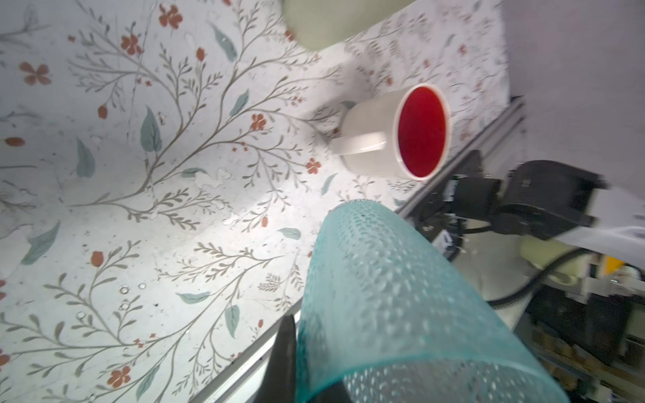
[INFO] farther from camera (the surface at 159,81 vs the surface at 315,362): The surface at 159,81
[INFO] the cream mug @ 377,139 camera range: 0.20 m
[INFO] the surface at 129,46 or the surface at 275,114 in front: The surface at 129,46
[INFO] sensor-to-surface at 47,385 distance: 0.16 m
[INFO] distance camera to the surface at 184,114: 0.19 m
[INFO] lens-to-surface at 274,62 distance: 0.22 m
[INFO] measured distance the surface at 47,385 to the cream mug @ 377,139: 0.31 m
[INFO] the surface at 275,114 ↔ the surface at 315,362 distance: 0.20 m
